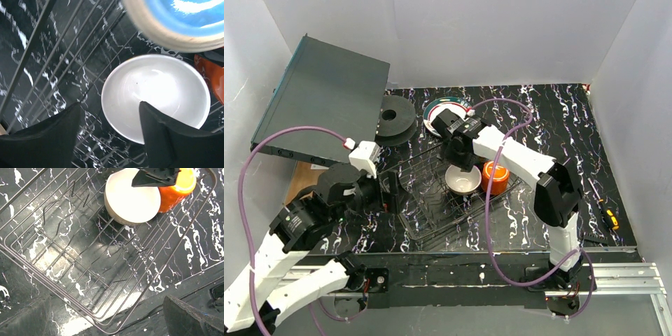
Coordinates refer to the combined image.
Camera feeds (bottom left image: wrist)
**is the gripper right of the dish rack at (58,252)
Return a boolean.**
True

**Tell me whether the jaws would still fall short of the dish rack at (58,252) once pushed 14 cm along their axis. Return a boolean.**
True

